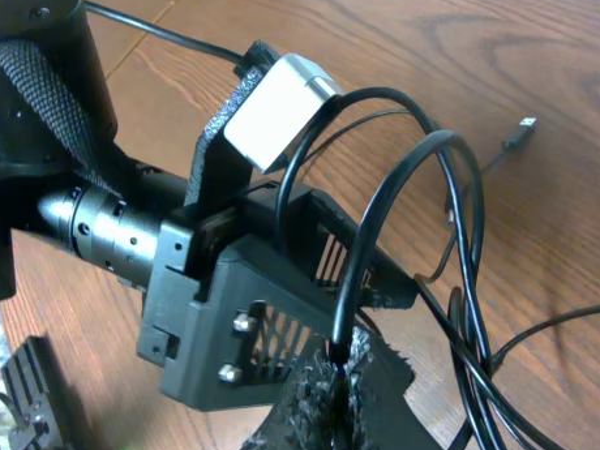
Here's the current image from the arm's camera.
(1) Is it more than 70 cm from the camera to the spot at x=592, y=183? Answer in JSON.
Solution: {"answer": false}
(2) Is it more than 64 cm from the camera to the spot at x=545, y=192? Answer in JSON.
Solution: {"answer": false}
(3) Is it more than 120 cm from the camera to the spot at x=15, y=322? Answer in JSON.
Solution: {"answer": false}
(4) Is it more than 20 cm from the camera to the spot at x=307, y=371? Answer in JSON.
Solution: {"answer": false}
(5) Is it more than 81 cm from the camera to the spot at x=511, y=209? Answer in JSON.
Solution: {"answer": false}
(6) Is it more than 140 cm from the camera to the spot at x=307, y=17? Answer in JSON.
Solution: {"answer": false}
